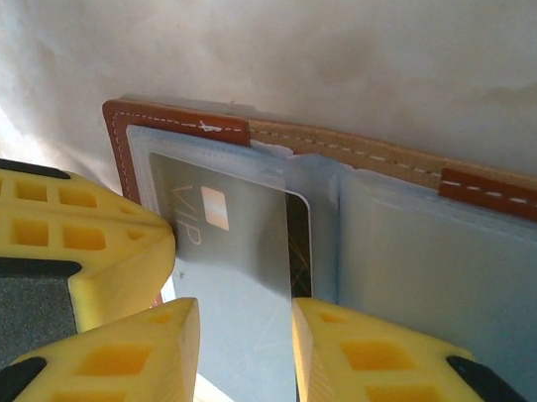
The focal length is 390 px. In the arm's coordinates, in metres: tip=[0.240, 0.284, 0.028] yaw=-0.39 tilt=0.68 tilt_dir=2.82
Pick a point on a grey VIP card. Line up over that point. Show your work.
Grey VIP card: pixel (243, 236)
Going straight down, the gripper lands at: (272, 290)
Gap right in the image ≈ -0.009 m
Gap up in the image ≈ 0.012 m
Image right, in the arm's axes = (cos(yaw), sin(yaw)) = (cos(-0.39), sin(-0.39)) = (0.925, -0.380)
Image up, in the arm's axes = (-sin(yaw), cos(yaw)) = (0.380, 0.925)
Move = gap right * image right + gap up * image up = -0.009 * (0.925, -0.380) + 0.012 * (0.380, 0.925) = (-0.004, 0.015) m
Goal = tip + move = (0.240, 0.284) + (-0.004, 0.015) = (0.236, 0.299) m
Distance to move = sqrt((-0.004)^2 + 0.015^2) = 0.016 m
Lined up before moving (within 0.02 m)? 0.016 < 0.02, so yes
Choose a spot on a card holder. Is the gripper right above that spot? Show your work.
Card holder: pixel (446, 249)
Going straight down, the gripper lands at: (272, 290)
Gap right in the image ≈ 0.035 m
Gap up in the image ≈ 0.028 m
Image right, in the arm's axes = (cos(yaw), sin(yaw)) = (cos(-0.39), sin(-0.39)) = (0.925, -0.380)
Image up, in the arm's axes = (-sin(yaw), cos(yaw)) = (0.380, 0.925)
Move = gap right * image right + gap up * image up = 0.035 * (0.925, -0.380) + 0.028 * (0.380, 0.925) = (0.043, 0.013) m
Goal = tip + move = (0.240, 0.284) + (0.043, 0.013) = (0.283, 0.297) m
Distance to move = sqrt(0.043^2 + 0.013^2) = 0.045 m
Lined up (within 0.02 m)? 0.045 >= 0.02, so no
